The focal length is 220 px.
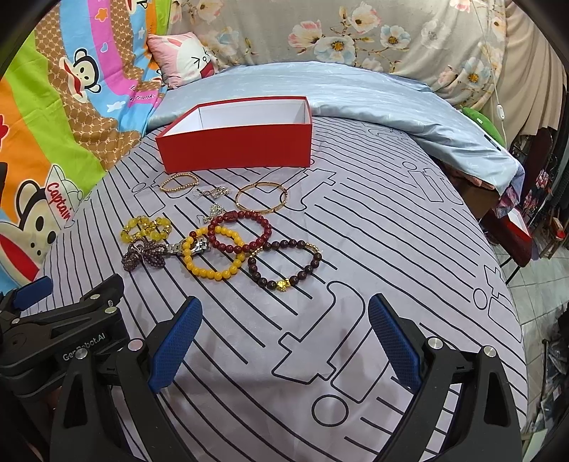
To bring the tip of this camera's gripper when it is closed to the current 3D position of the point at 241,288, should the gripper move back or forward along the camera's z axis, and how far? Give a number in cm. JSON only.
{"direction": "forward", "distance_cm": 5.6}

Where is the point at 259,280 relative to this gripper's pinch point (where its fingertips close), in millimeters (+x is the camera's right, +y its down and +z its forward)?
(-23, -2, 55)

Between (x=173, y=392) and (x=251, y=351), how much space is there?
7.3 centimetres

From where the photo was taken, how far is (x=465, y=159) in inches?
16.11

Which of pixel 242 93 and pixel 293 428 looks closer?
pixel 293 428

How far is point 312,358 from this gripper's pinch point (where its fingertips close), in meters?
0.06

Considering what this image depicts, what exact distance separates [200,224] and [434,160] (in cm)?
58.4

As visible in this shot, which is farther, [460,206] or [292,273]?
[460,206]

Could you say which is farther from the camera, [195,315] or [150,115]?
[150,115]

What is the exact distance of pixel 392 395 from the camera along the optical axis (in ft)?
0.39

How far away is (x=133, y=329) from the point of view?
0.498ft

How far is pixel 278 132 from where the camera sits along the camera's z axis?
26.0 centimetres

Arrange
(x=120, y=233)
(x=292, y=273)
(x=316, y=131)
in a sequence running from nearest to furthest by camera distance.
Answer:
1. (x=292, y=273)
2. (x=120, y=233)
3. (x=316, y=131)

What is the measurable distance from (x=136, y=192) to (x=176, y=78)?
845 millimetres

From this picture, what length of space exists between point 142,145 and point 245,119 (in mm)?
256

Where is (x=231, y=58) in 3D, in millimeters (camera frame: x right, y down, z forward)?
(-307, -1021, 909)

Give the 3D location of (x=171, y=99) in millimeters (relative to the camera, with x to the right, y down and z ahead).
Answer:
(-393, -484, 575)

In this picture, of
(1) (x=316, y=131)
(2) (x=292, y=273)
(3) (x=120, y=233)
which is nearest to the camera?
(2) (x=292, y=273)

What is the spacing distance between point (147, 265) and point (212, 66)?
122.8 cm

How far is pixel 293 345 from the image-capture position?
15.0 centimetres

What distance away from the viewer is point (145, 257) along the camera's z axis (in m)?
0.20

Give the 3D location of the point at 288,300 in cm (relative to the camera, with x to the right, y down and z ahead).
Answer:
(0.2, 5.1, 17.7)

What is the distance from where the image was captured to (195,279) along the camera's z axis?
19.0cm

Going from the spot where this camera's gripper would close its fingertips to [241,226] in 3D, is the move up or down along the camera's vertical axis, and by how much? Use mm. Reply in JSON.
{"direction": "up", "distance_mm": 50}

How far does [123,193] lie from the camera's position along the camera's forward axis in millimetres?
282

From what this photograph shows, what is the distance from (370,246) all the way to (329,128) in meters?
0.30

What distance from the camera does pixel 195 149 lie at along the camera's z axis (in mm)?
278
